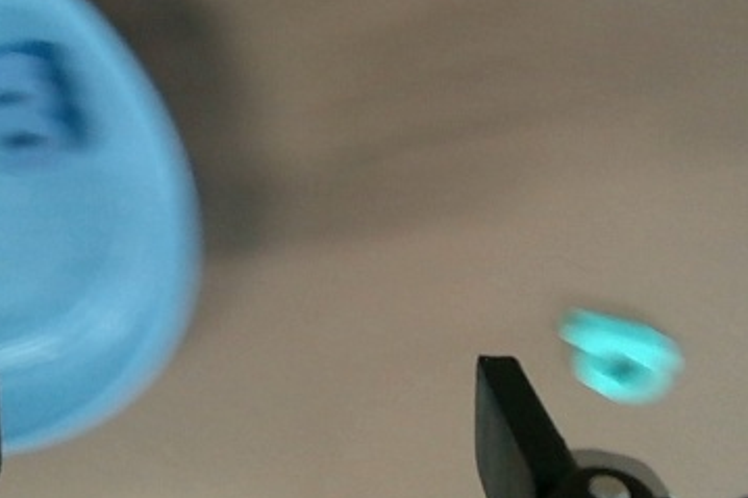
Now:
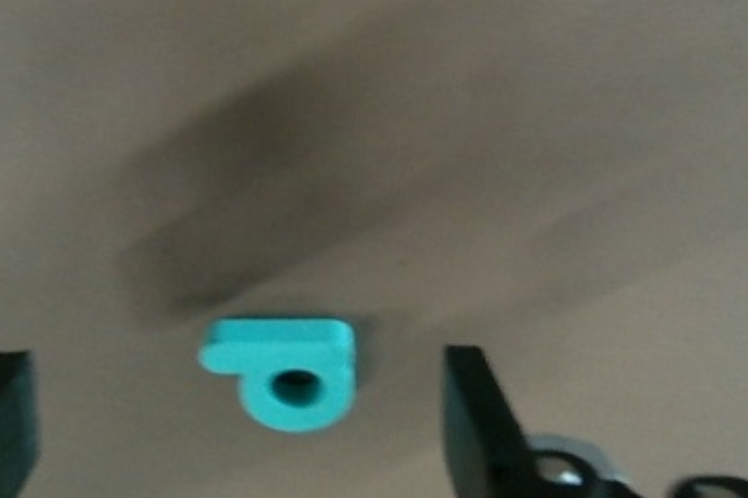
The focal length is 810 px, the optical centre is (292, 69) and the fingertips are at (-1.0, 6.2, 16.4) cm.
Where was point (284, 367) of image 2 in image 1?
[619, 354]
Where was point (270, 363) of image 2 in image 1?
[610, 349]
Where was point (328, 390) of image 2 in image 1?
[643, 376]
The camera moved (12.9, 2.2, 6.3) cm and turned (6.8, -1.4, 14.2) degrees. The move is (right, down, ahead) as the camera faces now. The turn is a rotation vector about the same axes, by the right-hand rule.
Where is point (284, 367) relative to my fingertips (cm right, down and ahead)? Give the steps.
Same point in image 1: (619, 354)
Lens distortion: small
With the camera's turn undone = (619, 354) rotated by (-6.8, 1.4, -14.2) degrees = (733, 371)
Parallax in x = 733 - 284 = 449 px
Pixels from centre = 733 - 292 = 441 px
Depth = (focal length × move right - pixels from centre × move ahead) / parallax = (810 × 12.9 - 441 × 6.3) / 449 = (10449 - 2778.3) / 449 = 7670.7 / 449 = 17.1 cm
Right of the camera = (x - centre x) × depth / focal length = (284 - 292) × 17.1 / 810 = -0.2 cm
Down from the camera = (y - centre y) × depth / focal length = (367 - 69) × 17.1 / 810 = 6.3 cm
From the fingertips = (right, down, depth) - fingertips = (-0.2, 6.3, 17.1) - (-1.0, 6.2, 16.4) = (0.8, 0.1, 0.7) cm
Between the fingers? maybe
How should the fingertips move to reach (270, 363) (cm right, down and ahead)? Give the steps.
Same point in image 1: (610, 349)
Lens distortion: small
With the camera's turn undone = (610, 349) rotated by (-6.8, 1.4, -14.2) degrees = (722, 368)
Parallax in x = 722 - 270 = 452 px
Pixels from centre = 722 - 292 = 430 px
Depth = (focal length × move right - pixels from centre × move ahead) / parallax = (810 × 12.9 - 430 × 6.3) / 452 = (10449 - 2709) / 452 = 7740 / 452 = 17.1 cm
Right of the camera = (x - centre x) × depth / focal length = (270 - 292) × 17.1 / 810 = -0.5 cm
Down from the camera = (y - centre y) × depth / focal length = (363 - 69) × 17.1 / 810 = 6.2 cm
From the fingertips = (right, down, depth) - fingertips = (-0.5, 6.2, 17.1) - (-1.0, 6.2, 16.4) = (0.5, 0.0, 0.7) cm
Between the fingers? maybe
